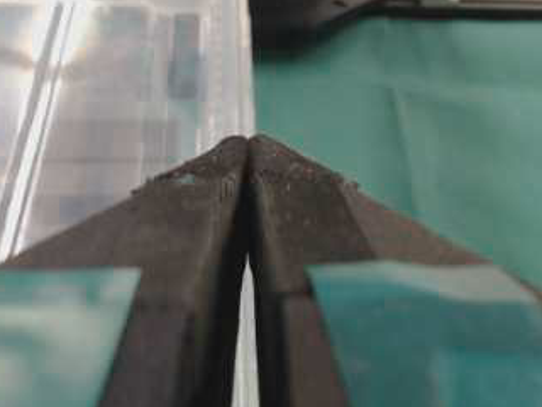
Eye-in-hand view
- Need depth of point (473,380) from the camera. [millimetres]
- around 77 millimetres
- How big is the depth gap between point (307,105) and point (95,319) (millimetres)?
- around 616 millimetres
- Am I right that point (105,144) is closer to the camera than point (400,326), or not?
- no
- Estimate how far from the lens point (481,172) is. [millimetres]
- around 647 millimetres
- Can you estimate how far point (473,380) is from point (481,172) (millimetres)?
- around 582 millimetres
- What's the straight distance from point (105,144) over to point (124,350) (millimetres)?
- around 378 millimetres
- Any idea how far point (400,326) is from point (95,319) (millimetres)?
- around 23 millimetres
